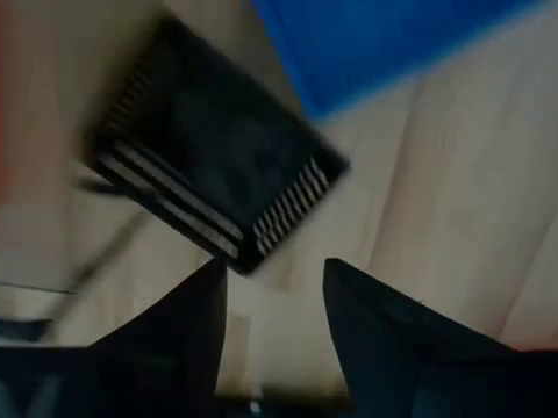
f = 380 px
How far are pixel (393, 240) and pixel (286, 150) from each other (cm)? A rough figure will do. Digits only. 12
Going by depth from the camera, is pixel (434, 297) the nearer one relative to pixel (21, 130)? No
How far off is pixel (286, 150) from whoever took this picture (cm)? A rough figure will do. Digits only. 30
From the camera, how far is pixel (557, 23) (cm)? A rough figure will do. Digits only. 28
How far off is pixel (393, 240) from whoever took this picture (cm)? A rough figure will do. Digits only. 33
